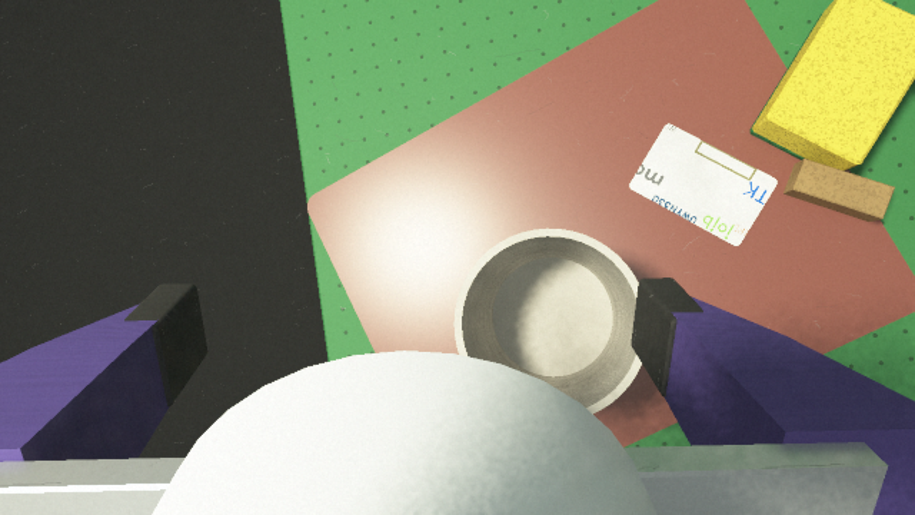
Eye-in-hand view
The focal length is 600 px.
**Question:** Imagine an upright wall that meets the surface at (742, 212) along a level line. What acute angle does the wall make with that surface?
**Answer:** roughly 90 degrees

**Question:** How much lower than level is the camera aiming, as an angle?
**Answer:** roughly 80 degrees

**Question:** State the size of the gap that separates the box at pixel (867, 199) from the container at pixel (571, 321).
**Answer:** roughly 5.1 inches

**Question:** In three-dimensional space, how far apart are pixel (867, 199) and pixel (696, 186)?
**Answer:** roughly 4.1 inches

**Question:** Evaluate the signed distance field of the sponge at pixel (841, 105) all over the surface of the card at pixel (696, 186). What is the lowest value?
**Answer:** roughly 0.8 inches

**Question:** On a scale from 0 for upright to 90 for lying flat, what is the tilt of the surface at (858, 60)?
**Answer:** roughly 90 degrees

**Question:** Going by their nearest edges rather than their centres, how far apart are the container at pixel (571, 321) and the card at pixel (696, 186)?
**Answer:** roughly 2.4 inches

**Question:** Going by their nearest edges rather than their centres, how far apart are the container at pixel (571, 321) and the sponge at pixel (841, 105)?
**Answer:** roughly 5.4 inches

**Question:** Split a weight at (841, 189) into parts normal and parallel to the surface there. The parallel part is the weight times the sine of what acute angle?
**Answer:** roughly 0 degrees

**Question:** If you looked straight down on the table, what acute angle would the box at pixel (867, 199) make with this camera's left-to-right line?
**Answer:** roughly 21 degrees

